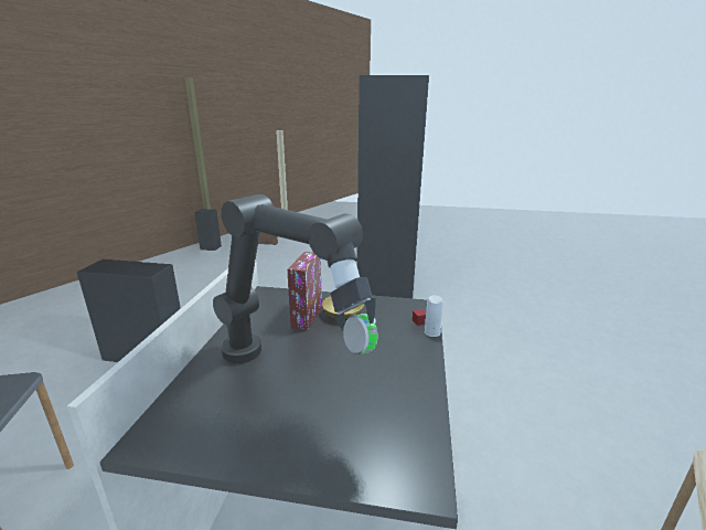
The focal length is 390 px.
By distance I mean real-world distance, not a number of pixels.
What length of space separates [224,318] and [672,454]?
1.956m

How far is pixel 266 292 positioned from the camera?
1604 millimetres

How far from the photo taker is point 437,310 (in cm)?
126.0

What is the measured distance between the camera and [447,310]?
283.7 centimetres

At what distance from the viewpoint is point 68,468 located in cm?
160.0

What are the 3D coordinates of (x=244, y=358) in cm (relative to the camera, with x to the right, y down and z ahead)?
(-32.3, 27.7, 116.2)

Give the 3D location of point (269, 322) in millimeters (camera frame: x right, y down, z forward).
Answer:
(-295, 205, 1381)

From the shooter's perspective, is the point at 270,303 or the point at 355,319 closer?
the point at 355,319

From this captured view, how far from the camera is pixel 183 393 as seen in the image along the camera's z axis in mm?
1046

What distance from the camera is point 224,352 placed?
1165 mm

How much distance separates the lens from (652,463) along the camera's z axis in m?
1.647

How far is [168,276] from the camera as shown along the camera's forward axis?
6.954ft

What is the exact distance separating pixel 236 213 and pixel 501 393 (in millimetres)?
1715

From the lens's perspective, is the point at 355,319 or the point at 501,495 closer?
the point at 355,319

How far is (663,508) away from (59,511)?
224.3cm

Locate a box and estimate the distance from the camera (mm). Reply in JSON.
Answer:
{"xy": [305, 290], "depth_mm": 1277}

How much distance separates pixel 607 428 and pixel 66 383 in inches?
107.28

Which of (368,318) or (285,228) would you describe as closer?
(368,318)

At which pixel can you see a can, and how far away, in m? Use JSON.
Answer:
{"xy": [434, 316], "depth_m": 1.268}
